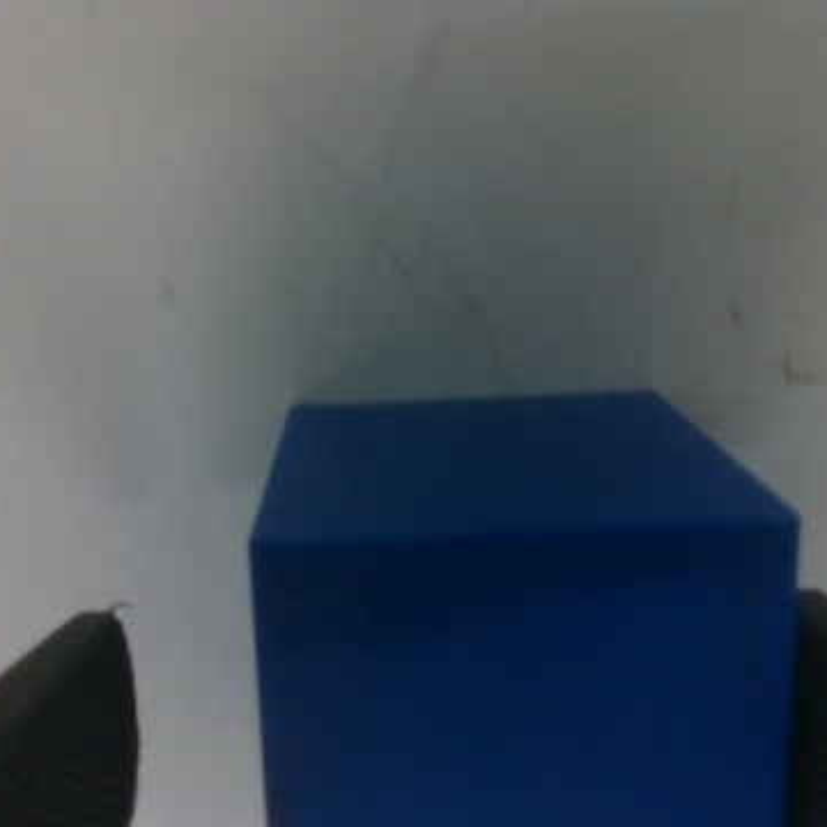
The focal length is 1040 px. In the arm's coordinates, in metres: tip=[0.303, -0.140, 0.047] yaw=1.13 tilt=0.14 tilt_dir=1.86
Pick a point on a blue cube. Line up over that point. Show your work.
Blue cube: at (518, 607)
Going straight down, the gripper lands at: (447, 685)
Offset right in the picture ≈ 0.005 m
Offset up in the picture ≈ 0.017 m
Picture right, in the arm's axes = (cos(yaw), sin(yaw)) = (cos(1.13), sin(1.13)) = (0.427, 0.904)
Picture up, in the arm's axes = (-sin(yaw), cos(yaw)) = (-0.904, 0.427)
Move = offset right × picture right + offset up × picture up = 0.005 × (0.427, 0.904) + 0.017 × (-0.904, 0.427) = (-0.013, 0.012) m
New position = tip + move = (0.303, -0.140) + (-0.013, 0.012) = (0.290, -0.128) m
Length of the move = √((-0.013)² + 0.012²) = 0.018 m
Lined up before the move (within 0.02 m)? 0.018 < 0.02, so yes
